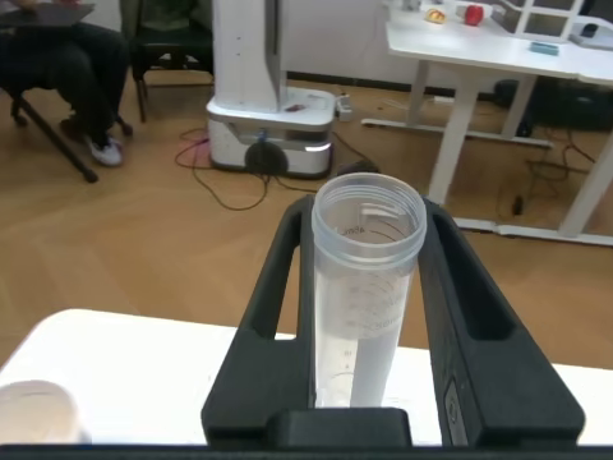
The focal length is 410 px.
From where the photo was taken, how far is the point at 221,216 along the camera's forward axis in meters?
1.716

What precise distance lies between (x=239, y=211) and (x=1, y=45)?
1.019 m

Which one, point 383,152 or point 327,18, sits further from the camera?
point 327,18

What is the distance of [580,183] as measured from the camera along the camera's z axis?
211.9 centimetres

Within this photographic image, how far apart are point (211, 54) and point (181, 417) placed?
98.15 inches

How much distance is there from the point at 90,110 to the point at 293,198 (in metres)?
0.895

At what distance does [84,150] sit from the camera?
6.726ft

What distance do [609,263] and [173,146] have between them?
2.084 m

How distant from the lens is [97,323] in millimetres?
408

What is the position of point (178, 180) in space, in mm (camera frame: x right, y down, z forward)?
(-579, -224, 1908)

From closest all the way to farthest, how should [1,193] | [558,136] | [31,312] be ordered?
[31,312] → [1,193] → [558,136]

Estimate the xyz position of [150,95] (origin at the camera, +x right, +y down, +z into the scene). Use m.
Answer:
(-0.983, -0.852, 2.652)

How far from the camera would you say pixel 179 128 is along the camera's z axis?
2.320 metres

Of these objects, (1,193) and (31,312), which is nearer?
(31,312)

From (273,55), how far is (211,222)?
737mm

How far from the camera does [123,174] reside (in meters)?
1.921

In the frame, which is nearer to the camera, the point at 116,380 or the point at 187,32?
the point at 116,380

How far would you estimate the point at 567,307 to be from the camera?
1414 millimetres

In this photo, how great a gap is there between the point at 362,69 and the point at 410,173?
1.315 meters

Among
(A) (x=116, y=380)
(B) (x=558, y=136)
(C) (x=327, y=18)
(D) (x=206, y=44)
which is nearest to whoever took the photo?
(A) (x=116, y=380)

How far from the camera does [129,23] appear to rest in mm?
2261

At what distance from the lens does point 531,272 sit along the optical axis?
1.546 m

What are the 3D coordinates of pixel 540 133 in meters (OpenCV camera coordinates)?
(1.532, -0.631, 2.593)
